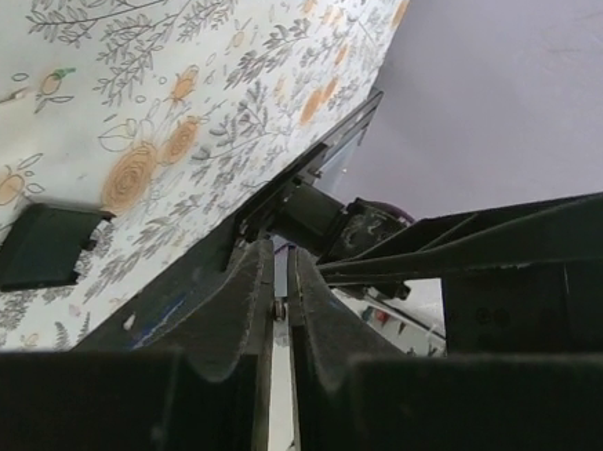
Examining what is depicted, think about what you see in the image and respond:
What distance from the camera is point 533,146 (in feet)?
2.324

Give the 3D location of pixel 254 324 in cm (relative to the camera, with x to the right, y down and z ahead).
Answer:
(-0.8, 1.6, 9.0)

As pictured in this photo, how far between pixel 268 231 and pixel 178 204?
8.61 inches

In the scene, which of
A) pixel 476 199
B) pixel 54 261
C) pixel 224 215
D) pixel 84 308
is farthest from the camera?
pixel 476 199

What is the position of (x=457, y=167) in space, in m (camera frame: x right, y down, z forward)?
(0.221, -0.083, 0.772)

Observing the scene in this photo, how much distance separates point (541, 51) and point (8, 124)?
0.635 meters

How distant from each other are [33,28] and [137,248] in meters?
0.175

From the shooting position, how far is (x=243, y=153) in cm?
39.8

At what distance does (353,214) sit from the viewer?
0.528 m

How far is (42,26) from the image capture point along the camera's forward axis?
164 mm

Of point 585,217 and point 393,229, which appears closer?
point 585,217

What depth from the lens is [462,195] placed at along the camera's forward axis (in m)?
0.792

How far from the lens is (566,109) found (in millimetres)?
667

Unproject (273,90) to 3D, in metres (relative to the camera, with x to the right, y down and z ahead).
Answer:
(-0.020, -0.097, 0.382)

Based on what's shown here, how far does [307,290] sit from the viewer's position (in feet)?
0.350

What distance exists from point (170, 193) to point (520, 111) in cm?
53.3

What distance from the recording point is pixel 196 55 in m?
0.260

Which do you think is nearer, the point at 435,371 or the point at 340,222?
the point at 435,371

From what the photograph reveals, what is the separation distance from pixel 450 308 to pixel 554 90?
0.541 meters

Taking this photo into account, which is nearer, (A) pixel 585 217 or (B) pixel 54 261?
(A) pixel 585 217

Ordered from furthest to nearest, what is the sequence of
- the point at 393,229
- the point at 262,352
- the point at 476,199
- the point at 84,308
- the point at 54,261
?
the point at 476,199
the point at 393,229
the point at 84,308
the point at 54,261
the point at 262,352

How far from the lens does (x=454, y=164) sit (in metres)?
0.771

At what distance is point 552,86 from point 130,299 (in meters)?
0.564
